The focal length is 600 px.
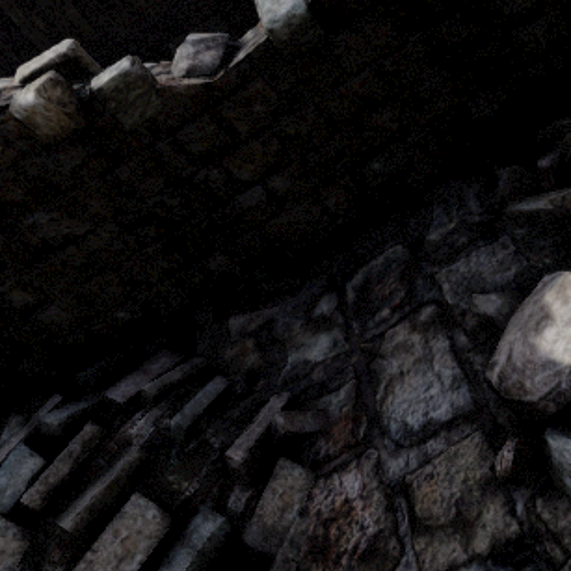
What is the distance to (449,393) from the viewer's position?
4.40 meters

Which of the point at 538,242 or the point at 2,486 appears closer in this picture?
the point at 538,242

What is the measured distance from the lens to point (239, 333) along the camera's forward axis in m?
5.94

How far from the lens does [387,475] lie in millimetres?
4365

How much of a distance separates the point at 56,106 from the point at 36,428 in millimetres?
2804

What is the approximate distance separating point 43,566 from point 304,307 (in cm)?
273

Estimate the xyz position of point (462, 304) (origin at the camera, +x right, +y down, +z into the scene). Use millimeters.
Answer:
(1458, 143, 4719)

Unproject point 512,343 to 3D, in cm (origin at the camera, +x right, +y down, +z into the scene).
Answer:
(157, 39, 395)

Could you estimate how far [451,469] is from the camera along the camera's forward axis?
411 centimetres

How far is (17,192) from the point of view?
5.02m

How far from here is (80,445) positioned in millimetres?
5281

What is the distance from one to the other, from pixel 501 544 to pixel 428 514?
0.52 m

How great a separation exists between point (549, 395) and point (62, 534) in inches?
145

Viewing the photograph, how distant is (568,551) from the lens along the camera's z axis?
3.44m

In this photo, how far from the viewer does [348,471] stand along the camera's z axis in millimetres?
4551

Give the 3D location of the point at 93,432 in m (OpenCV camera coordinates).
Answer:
(-1.50, 1.16, 5.34)

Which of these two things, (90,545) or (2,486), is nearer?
(90,545)

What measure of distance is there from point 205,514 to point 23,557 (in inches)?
54.8

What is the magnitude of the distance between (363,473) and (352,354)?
1006 mm

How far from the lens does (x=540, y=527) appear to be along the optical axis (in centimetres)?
359
